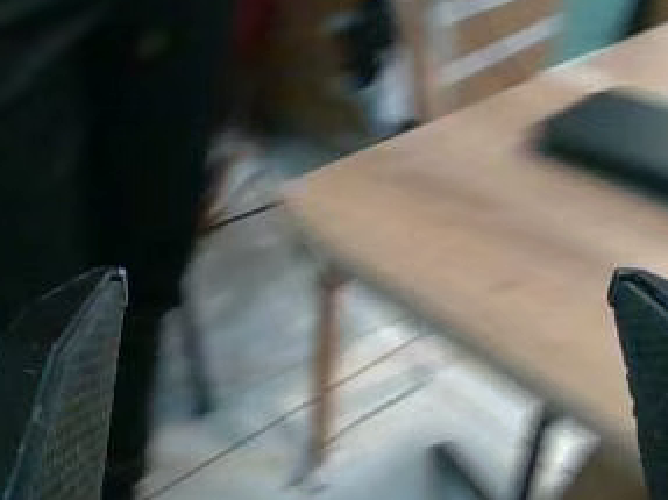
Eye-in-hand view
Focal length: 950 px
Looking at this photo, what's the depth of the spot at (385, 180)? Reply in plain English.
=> That's 42.2 centimeters.
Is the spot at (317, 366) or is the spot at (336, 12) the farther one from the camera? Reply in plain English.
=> The farther one is the spot at (317, 366).
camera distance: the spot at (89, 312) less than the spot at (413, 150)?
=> Yes.
